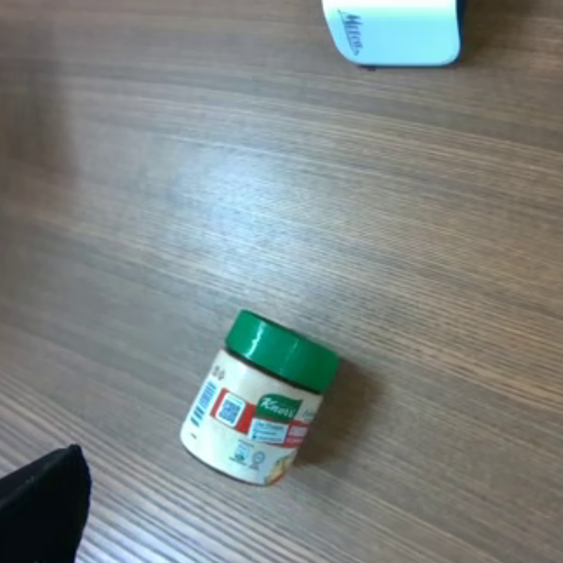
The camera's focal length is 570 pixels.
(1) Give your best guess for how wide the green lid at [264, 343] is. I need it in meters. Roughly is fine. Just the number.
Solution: 0.02
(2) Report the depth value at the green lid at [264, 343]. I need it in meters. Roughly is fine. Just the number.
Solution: 0.30
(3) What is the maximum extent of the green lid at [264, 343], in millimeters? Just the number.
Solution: 62
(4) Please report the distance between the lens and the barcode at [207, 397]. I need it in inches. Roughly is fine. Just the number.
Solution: 12
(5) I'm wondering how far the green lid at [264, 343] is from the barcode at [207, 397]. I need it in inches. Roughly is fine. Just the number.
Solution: 2
